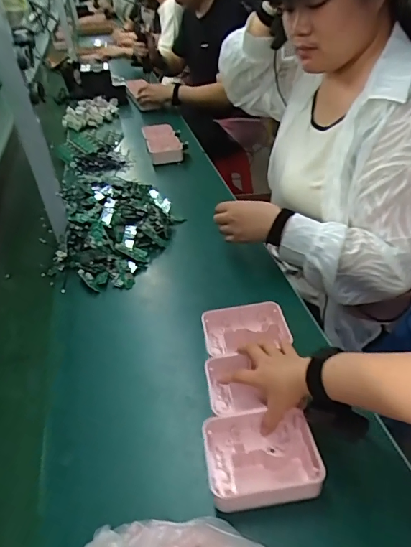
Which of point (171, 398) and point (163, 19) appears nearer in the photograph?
point (171, 398)

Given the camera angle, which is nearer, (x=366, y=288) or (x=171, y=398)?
(x=171, y=398)

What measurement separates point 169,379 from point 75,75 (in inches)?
66.91

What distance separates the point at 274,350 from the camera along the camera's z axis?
1.866 ft

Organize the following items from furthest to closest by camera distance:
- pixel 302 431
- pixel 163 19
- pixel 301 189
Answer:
pixel 163 19 → pixel 301 189 → pixel 302 431

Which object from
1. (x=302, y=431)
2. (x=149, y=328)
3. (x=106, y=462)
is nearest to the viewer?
(x=302, y=431)

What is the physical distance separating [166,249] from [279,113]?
16.70 inches

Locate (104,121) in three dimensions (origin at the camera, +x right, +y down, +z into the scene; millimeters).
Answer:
(-384, -579, 1591)

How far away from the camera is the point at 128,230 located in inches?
35.16

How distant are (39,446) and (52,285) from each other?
13.49 inches

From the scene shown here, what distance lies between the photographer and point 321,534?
461 millimetres

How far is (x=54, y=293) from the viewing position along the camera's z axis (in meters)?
0.81

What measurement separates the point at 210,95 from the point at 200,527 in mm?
1560

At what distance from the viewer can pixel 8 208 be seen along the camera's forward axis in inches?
45.84

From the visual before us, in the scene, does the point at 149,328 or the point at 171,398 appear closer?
the point at 171,398

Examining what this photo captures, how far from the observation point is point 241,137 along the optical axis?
1856 millimetres

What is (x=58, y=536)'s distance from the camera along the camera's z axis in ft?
1.74

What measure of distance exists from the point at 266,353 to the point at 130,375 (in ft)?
0.74

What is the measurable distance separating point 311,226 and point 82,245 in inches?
18.35

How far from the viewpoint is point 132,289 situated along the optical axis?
80.6 cm

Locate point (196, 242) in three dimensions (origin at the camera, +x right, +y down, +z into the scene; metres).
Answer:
(-0.020, -0.071, 0.948)

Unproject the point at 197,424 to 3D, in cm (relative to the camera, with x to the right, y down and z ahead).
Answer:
(-1.1, 21.0, 58.0)

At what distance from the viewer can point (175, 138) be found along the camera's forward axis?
1.30m
